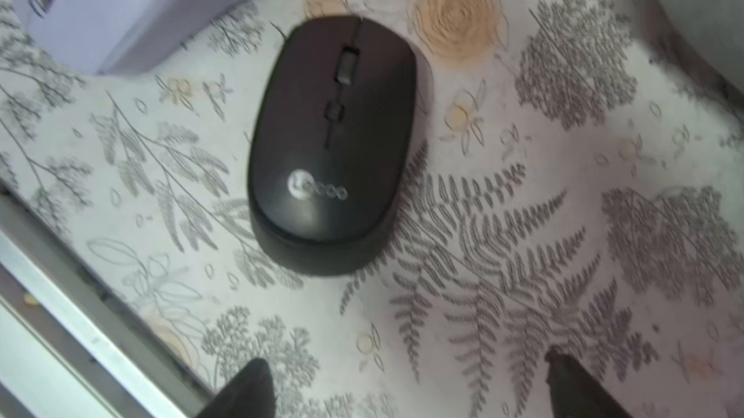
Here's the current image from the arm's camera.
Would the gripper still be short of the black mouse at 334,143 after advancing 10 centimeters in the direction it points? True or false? False
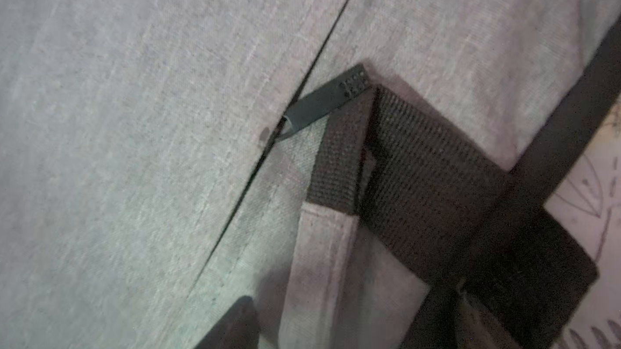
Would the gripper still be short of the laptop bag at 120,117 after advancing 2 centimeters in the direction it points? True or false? True
